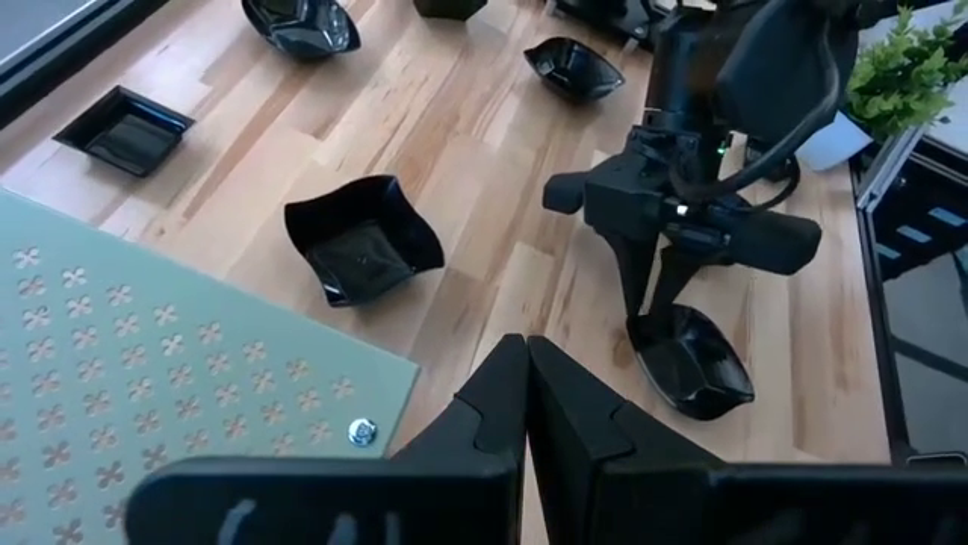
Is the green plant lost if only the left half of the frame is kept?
yes

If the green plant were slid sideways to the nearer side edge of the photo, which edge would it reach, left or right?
right

